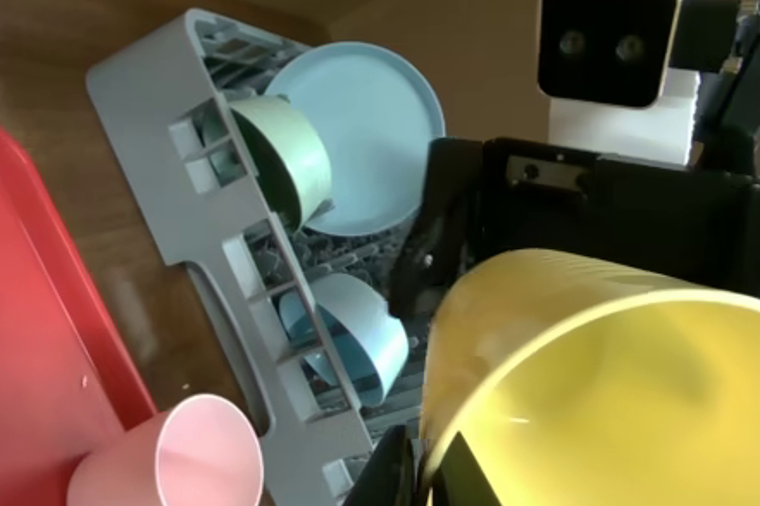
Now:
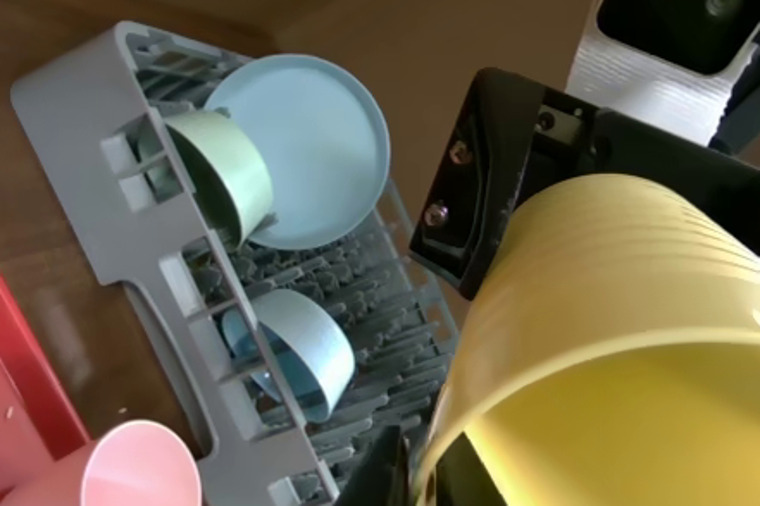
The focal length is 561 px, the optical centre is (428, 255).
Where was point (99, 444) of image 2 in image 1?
[169, 416]
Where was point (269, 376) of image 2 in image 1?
[324, 358]
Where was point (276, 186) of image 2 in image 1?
[334, 172]
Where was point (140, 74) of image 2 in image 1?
[207, 60]
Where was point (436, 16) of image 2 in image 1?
[489, 5]
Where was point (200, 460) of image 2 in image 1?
[260, 438]
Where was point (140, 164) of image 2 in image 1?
[205, 148]
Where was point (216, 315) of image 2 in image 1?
[274, 297]
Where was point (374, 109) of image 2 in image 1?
[431, 96]
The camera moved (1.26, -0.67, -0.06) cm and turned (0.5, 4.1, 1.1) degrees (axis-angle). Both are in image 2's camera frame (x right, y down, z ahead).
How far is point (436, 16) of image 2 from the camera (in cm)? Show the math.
In image 1: (489, 5)
Lens distortion: small
With the camera's turn undone = (489, 5) rotated by (-0.5, -4.1, -1.1) degrees = (444, 11)
Shift in x = 444 - 436 = 8 px, too small to triangulate
Estimated depth ≈ 84.8 cm
